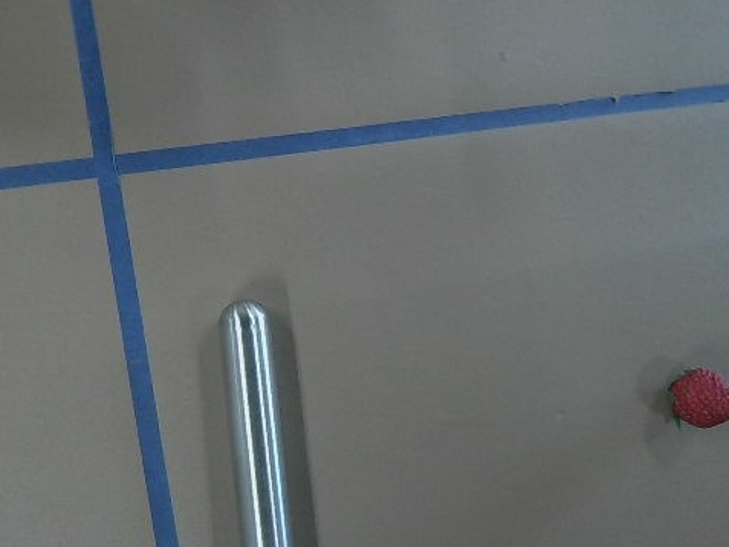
Q: What's the distance from my viewpoint to the spot at <32, 249>?
A: About 328 mm.
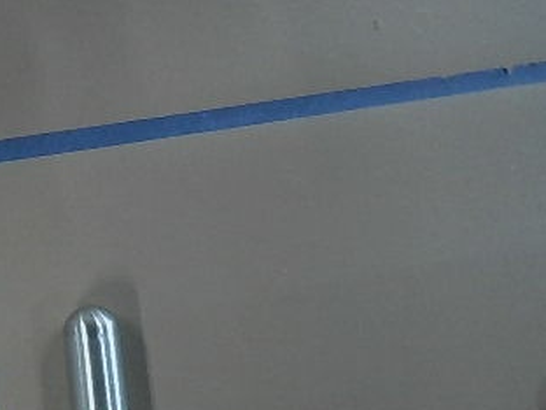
Q: What's the distance from my viewpoint to the spot at <98, 186>?
A: About 353 mm.
